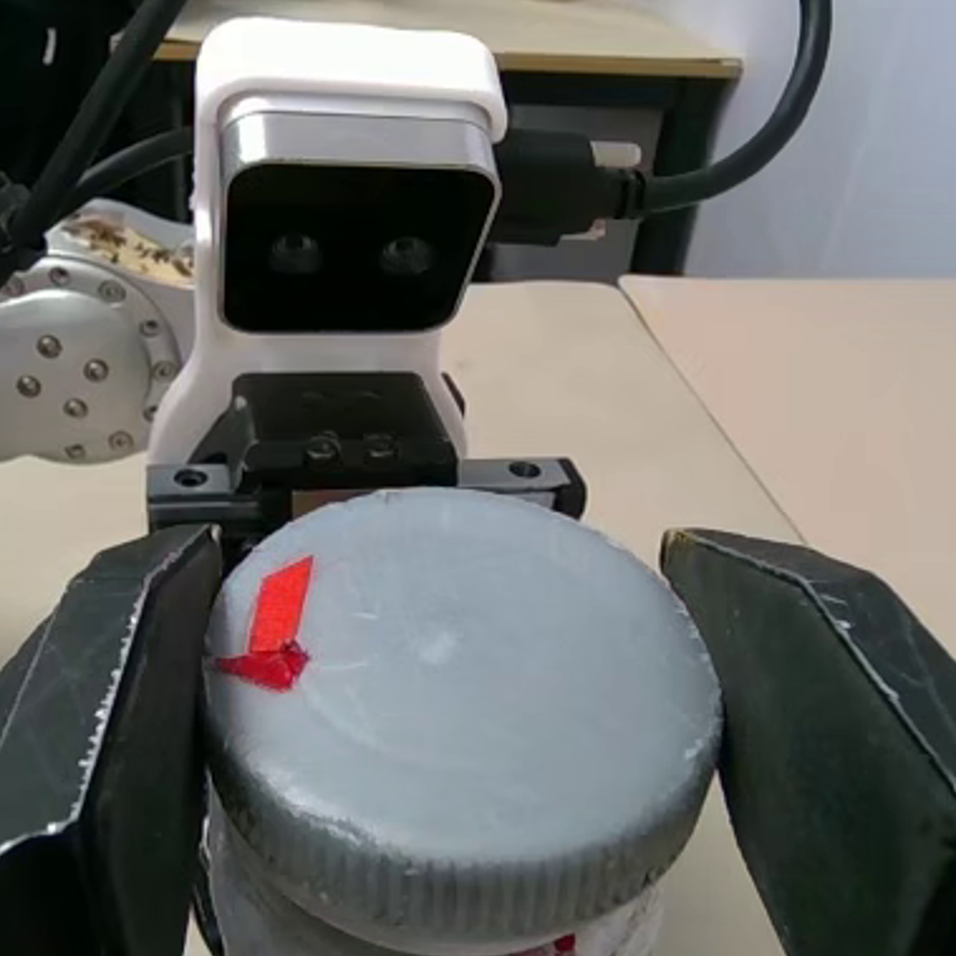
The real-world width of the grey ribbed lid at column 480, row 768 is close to 0.043 meters.
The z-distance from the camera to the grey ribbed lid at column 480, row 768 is 0.078 meters.
